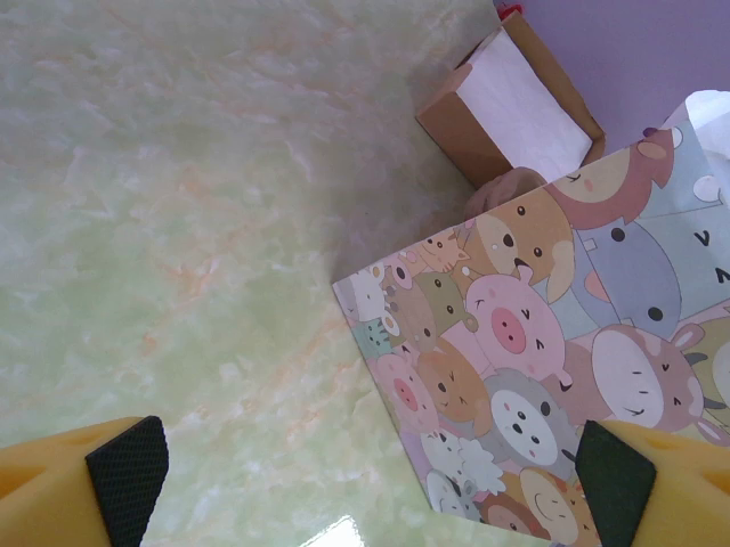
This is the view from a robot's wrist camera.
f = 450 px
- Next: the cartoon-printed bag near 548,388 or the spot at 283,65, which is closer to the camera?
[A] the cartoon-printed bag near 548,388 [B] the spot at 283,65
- A
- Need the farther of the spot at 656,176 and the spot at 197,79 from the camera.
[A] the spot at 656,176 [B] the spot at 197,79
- B
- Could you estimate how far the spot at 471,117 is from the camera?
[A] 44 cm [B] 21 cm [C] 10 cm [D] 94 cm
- A
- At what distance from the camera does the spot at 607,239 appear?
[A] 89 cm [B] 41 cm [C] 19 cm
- C
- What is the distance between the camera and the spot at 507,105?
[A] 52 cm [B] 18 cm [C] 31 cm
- A
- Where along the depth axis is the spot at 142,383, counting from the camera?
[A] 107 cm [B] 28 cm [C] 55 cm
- B
